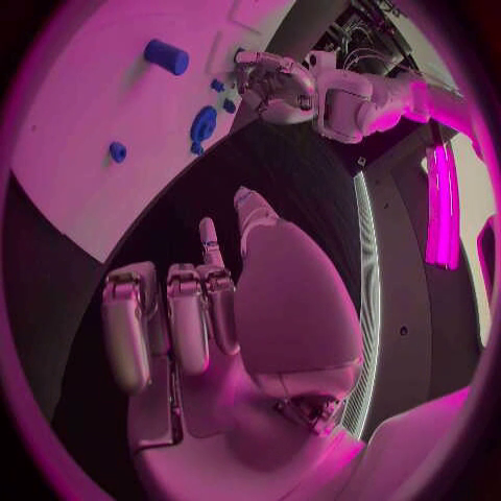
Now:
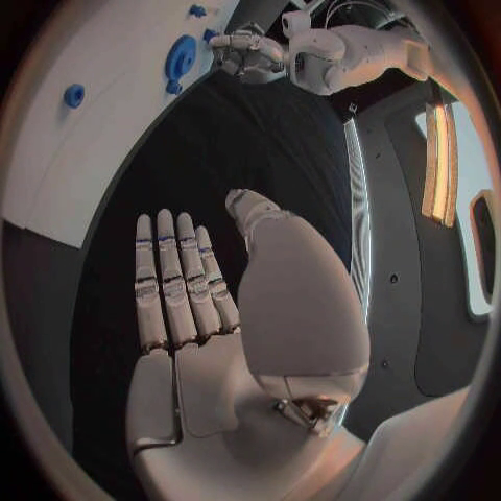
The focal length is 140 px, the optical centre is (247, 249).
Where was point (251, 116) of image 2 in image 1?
[265, 171]
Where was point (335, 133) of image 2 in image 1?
[344, 186]
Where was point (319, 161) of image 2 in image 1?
[329, 215]
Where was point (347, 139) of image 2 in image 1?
[356, 192]
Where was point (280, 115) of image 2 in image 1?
[292, 171]
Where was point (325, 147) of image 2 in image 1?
[334, 201]
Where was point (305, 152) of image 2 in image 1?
[315, 207]
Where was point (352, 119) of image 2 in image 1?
[361, 172]
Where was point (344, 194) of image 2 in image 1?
[353, 246]
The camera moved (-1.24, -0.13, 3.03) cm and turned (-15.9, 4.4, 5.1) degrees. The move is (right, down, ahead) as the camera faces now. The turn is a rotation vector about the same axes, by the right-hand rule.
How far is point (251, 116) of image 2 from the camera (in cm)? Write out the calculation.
In image 1: (265, 171)
Lens distortion: too large to triangulate
Depth by eye: about 74.0 cm
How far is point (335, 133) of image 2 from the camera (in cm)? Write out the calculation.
In image 1: (344, 186)
Lens distortion: too large to triangulate
Depth by eye: about 144.2 cm
